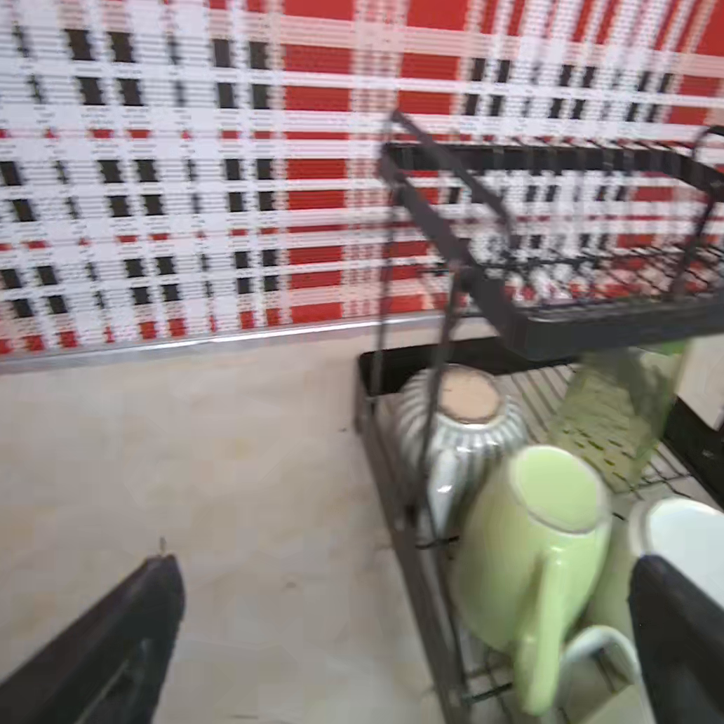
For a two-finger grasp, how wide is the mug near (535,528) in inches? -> 2.9 inches.
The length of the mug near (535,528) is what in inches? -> 4.6 inches.
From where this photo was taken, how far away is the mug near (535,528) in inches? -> 9.8 inches.
